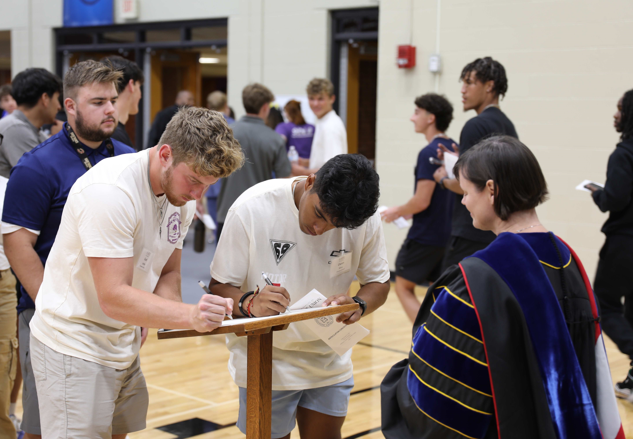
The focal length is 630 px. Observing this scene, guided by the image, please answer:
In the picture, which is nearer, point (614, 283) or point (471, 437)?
point (471, 437)

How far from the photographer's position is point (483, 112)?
343 centimetres

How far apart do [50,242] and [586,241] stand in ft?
14.9

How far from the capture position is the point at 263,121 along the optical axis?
4.75 m

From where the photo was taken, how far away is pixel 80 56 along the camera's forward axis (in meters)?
9.37

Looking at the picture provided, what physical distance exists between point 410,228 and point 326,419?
2181 mm

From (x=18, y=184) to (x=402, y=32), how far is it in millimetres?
4851

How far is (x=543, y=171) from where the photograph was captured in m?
5.36

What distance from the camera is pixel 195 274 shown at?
6.41 meters

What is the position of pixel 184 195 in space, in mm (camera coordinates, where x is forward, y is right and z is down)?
(1677, -351, -64)

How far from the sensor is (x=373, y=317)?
5.25 m

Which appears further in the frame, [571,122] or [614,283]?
[571,122]

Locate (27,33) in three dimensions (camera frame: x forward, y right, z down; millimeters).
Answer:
(9203, -4204, -2715)

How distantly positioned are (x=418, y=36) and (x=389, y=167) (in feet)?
4.23

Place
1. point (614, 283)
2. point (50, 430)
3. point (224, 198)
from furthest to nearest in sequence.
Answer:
point (224, 198) → point (614, 283) → point (50, 430)

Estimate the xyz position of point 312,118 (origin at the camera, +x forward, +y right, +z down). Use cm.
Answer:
(707, -4, -113)

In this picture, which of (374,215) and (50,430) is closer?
(50,430)

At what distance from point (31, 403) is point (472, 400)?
1.36 meters

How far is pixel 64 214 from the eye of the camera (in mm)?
1682

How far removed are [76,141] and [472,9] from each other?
4520 millimetres

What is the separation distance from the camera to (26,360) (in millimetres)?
2057

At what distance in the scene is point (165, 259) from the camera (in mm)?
1856

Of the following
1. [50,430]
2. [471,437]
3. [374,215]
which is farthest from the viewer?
[374,215]
